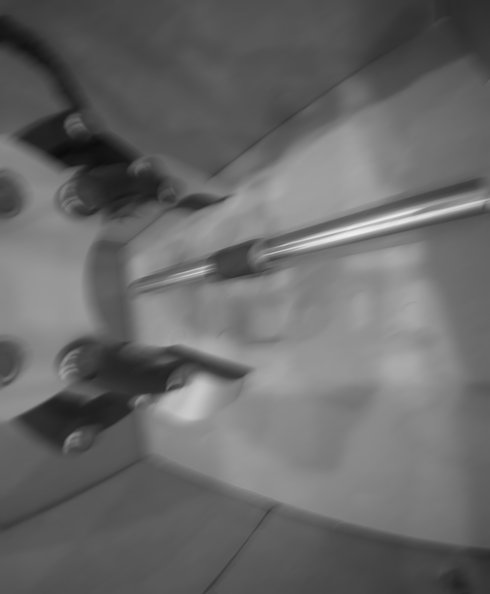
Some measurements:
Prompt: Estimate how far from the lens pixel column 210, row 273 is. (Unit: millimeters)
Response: around 153 millimetres

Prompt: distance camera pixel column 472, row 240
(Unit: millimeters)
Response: around 83 millimetres

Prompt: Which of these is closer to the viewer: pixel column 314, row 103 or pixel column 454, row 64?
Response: pixel column 454, row 64

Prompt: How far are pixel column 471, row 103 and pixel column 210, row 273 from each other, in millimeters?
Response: around 155 millimetres

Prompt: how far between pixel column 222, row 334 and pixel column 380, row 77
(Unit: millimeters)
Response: around 174 millimetres

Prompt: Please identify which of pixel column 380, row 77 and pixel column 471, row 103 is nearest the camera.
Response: pixel column 471, row 103

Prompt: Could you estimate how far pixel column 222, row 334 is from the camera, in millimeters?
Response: around 162 millimetres

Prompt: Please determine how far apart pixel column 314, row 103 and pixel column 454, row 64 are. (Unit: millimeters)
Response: around 69 millimetres

